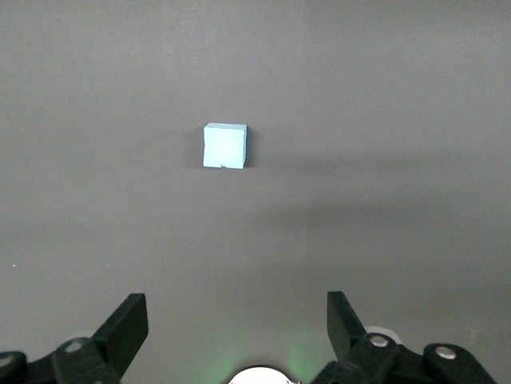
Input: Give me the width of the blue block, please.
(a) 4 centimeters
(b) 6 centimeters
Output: (b)
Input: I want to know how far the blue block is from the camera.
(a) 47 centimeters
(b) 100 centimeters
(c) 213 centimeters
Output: (a)
